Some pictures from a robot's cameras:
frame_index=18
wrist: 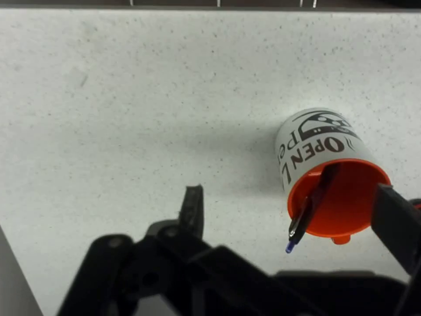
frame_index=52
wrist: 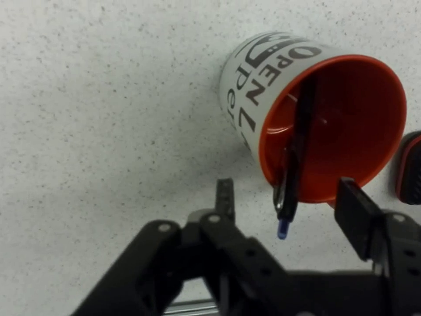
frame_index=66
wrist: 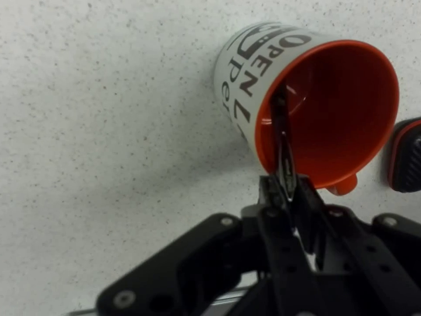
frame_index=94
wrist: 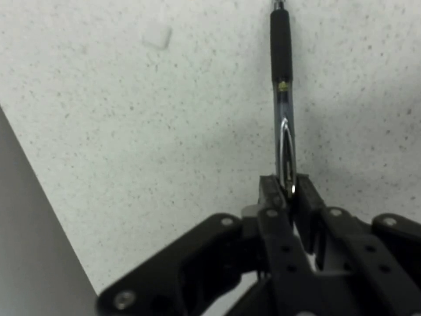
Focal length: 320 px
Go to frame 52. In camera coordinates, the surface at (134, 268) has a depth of 10 centimeters.
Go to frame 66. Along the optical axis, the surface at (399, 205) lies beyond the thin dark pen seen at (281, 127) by 18 centimeters.
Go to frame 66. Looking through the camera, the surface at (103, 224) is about 28 centimeters away.
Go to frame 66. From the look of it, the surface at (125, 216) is 28 centimeters from the camera.
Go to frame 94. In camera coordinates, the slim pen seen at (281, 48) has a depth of 18 centimeters.
